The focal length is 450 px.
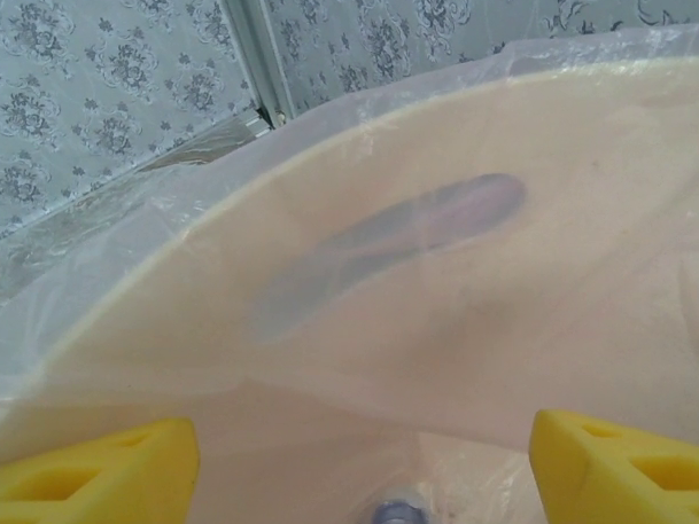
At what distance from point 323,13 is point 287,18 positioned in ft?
0.281

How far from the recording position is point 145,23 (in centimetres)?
48.0

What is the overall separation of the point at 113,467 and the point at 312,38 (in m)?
0.454

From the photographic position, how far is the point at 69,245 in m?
0.499

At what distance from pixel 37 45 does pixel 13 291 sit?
250 millimetres

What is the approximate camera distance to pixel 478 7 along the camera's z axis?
24.7cm

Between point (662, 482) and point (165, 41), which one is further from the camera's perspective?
point (165, 41)

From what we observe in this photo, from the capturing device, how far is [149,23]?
0.483m

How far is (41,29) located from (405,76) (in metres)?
0.360

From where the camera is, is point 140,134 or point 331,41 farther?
point 140,134

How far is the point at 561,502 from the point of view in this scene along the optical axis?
79 mm

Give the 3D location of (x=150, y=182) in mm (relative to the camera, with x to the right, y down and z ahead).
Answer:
(-236, -94, 536)

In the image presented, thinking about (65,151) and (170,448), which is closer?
(170,448)

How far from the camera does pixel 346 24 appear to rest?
37.7 cm

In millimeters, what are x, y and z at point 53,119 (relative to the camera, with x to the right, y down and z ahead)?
(-323, -155, 491)

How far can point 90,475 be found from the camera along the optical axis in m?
0.070

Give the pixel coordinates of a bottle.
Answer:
(391, 523)

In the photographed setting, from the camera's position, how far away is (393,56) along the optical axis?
0.345m
